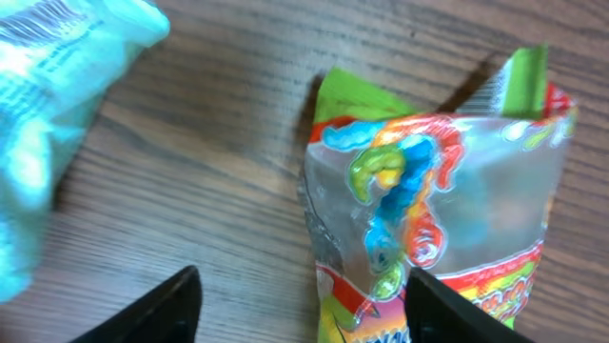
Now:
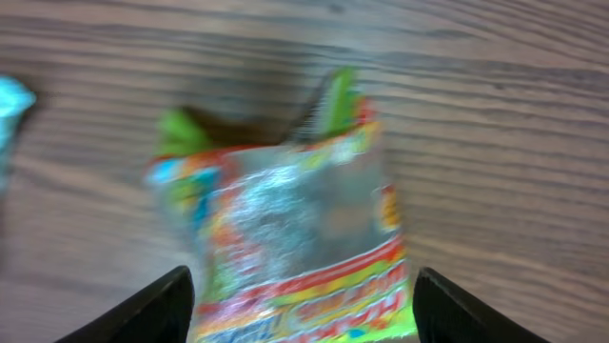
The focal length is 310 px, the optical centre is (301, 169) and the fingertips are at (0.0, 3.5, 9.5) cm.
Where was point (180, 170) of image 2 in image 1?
[373, 135]
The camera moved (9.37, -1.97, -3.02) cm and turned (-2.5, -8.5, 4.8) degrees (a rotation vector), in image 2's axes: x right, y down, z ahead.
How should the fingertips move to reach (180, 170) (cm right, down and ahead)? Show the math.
Same point in image 1: (373, 135)
Lens distortion: small
Corrected for the turn = (373, 135) rotated by (2.5, 8.5, -4.8) degrees = (420, 111)
Shift in x = 420 - 180 = 240 px
Pixels from centre = 420 - 301 = 119 px
Depth = (focal length * move right - pixels from centre * move ahead) / shift = (310 * 9.37 - 119 * (-3.02)) / 240 = (2904.7 - (-359.38)) / 240 = 3264.08 / 240 = 13.6 cm
Right of the camera = (x - centre x) * depth / focal length = (180 - 301) * 13.6 / 310 = -5.3 cm
Down from the camera = (y - centre y) * depth / focal length = (170 - 169) * 13.6 / 310 = 0.0 cm
From the fingertips = (right, down, depth) - fingertips = (-5.3, 0.0, 13.6) - (0.0, 3.5, 9.5) = (-5.3, -3.5, 4.1) cm
Between the fingers? no
